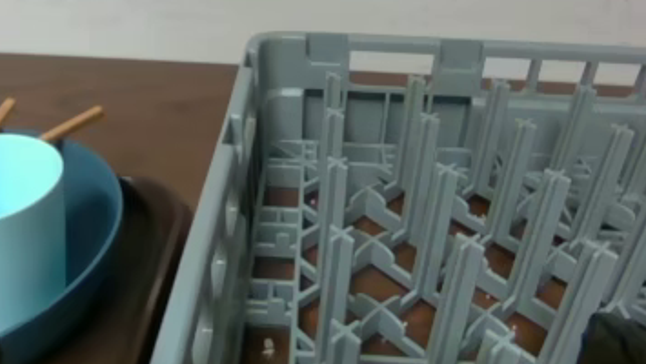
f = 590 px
Prompt: Quick one: how much further out is pixel column 341, row 201 than pixel column 270, row 295? A rough figure will do.
Response: 2 inches.

Prompt: Going by depth from the camera, is pixel column 512, row 106 the nearer one relative to pixel column 506, row 328?
Response: No.

Prompt: How much distance lies between pixel column 299, row 270 and pixel column 270, row 295, point to point? A rough figure will do.
Response: 1 inch.

Prompt: Between pixel column 341, row 201 and pixel column 526, row 295, how far is it? A rough figure will do.
Response: 5 inches.

Prompt: I'm trying to figure out if pixel column 233, row 0 or pixel column 299, row 270 is closer to the camera. Which?
Response: Pixel column 299, row 270.

